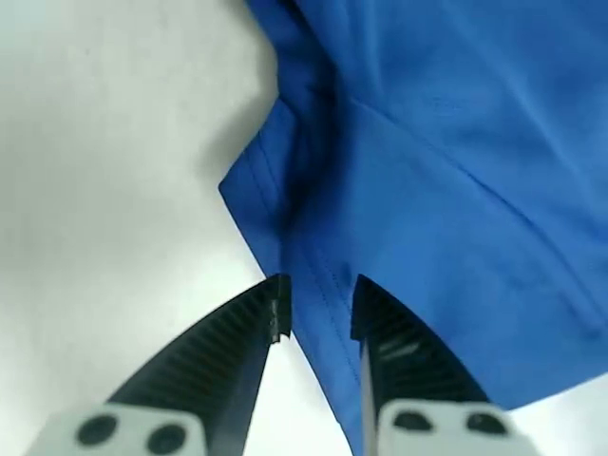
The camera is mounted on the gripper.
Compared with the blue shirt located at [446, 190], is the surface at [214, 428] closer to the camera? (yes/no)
Yes
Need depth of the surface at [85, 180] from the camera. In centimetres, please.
About 14.1 centimetres
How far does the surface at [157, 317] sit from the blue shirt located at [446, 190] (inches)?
About 4.4 inches
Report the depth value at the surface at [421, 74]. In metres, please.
About 0.130 metres
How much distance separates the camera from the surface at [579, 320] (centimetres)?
About 16.0 centimetres
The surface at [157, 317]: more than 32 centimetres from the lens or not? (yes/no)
No
